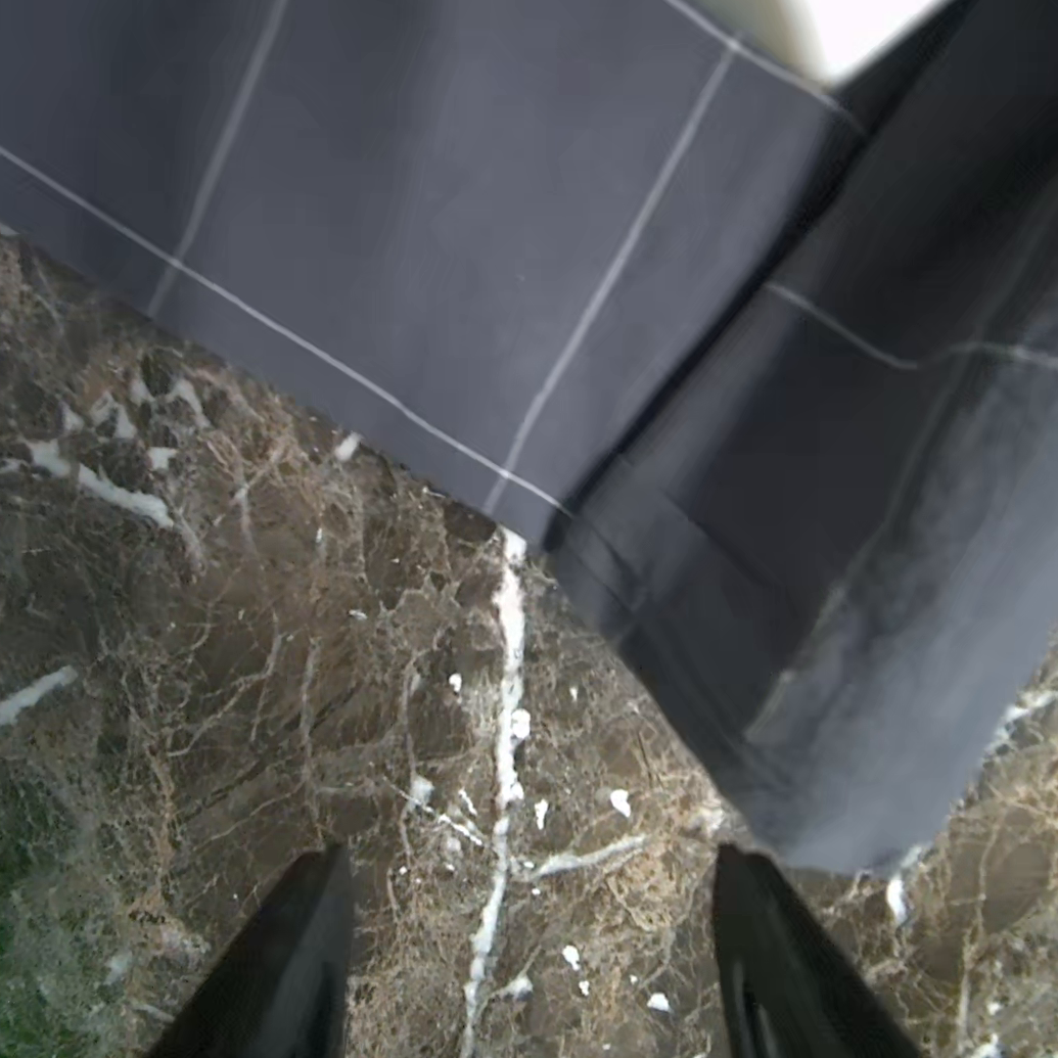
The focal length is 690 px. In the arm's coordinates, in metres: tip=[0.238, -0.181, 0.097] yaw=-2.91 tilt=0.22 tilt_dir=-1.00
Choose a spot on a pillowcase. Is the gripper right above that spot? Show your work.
Pillowcase: pixel (427, 218)
Where the gripper would land: (570, 616)
Error right in the image ≈ -0.030 m
Error up in the image ≈ 0.089 m
Image right, in the arm's axes = (cos(yaw), sin(yaw)) = (cos(-2.91), sin(-2.91)) = (-0.973, -0.230)
Image up, in the arm's axes = (-sin(yaw), cos(yaw)) = (0.230, -0.973)
Move = error right × image right + error up × image up = -0.030 × (-0.973, -0.230) + 0.089 × (0.230, -0.973) = (0.050, -0.080) m
Goal = tip + move = (0.238, -0.181) + (0.050, -0.080) = (0.288, -0.261) m
Length of the move = √(0.050² + (-0.080)²) = 0.094 m
Lined up (within 0.02 m)? 0.094 ≥ 0.02, so no
